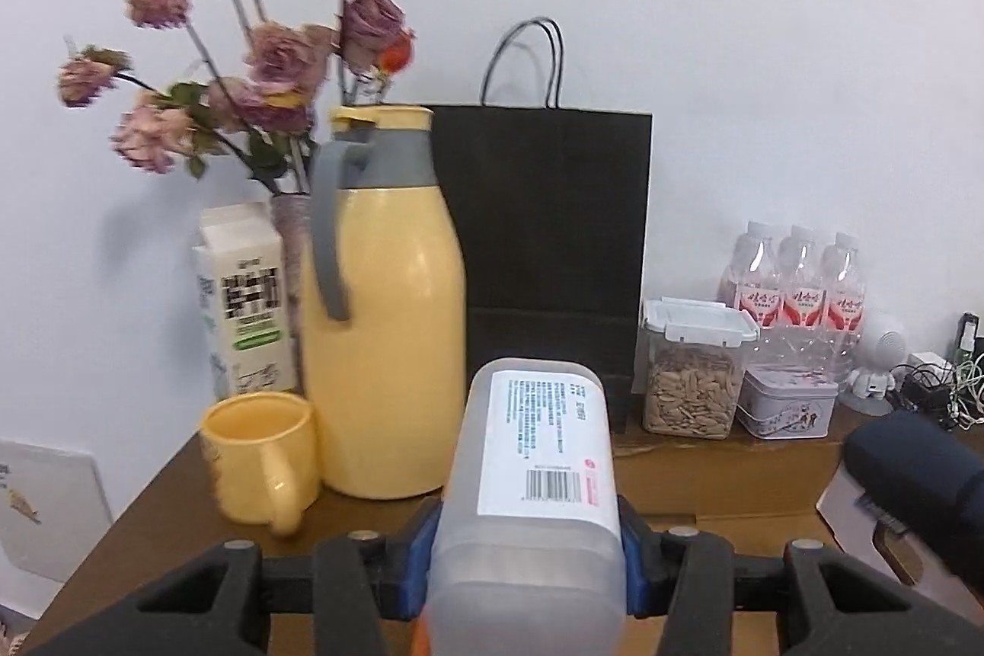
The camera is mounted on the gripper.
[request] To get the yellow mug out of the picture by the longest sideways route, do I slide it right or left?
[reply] right
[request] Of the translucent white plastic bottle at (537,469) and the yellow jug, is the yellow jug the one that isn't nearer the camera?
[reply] yes
